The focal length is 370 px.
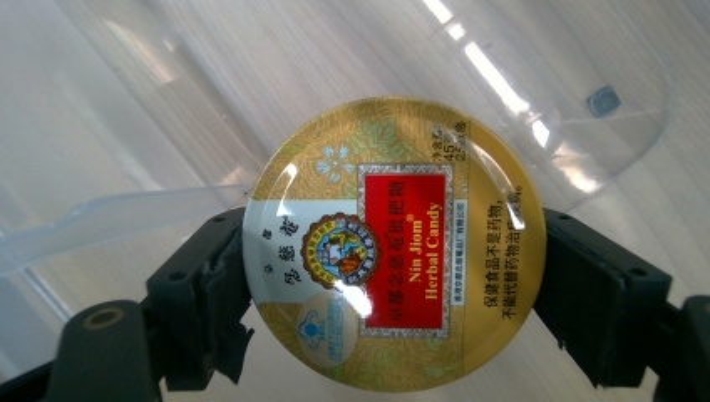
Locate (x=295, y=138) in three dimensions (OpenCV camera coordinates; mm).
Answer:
(-13, -14, 79)

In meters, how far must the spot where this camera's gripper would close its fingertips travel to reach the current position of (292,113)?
0.067

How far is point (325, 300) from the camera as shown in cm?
8.1

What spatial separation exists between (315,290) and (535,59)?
0.422ft

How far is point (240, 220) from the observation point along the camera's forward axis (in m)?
0.090

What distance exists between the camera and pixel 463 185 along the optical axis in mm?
77

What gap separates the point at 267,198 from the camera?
0.266 feet

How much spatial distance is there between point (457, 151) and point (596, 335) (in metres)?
0.044

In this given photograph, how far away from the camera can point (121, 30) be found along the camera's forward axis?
0.152 metres

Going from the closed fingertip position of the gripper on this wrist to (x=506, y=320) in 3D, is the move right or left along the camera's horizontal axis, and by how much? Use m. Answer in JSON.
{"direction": "right", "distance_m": 0.024}

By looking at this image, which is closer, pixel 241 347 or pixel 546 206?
pixel 241 347

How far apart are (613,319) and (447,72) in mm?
110

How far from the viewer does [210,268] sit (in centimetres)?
7.1

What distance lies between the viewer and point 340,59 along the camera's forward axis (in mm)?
148

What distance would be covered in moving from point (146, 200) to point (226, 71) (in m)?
0.066

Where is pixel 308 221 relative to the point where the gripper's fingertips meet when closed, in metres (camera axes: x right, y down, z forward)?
(-0.019, -0.002, -0.032)

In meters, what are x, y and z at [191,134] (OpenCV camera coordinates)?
(-0.069, -0.028, 0.154)

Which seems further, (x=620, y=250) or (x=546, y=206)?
(x=546, y=206)

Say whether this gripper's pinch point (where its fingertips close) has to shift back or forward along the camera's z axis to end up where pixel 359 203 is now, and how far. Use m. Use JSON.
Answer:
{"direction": "back", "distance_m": 0.034}

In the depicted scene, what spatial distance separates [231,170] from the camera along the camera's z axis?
15.4 centimetres

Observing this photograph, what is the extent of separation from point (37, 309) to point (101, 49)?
0.393 feet

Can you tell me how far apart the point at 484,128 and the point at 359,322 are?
0.050 metres

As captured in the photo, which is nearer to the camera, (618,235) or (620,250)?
(620,250)

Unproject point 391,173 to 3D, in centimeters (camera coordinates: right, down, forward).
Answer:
(0.8, -0.6, 7.8)

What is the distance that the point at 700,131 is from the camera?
14.6 cm
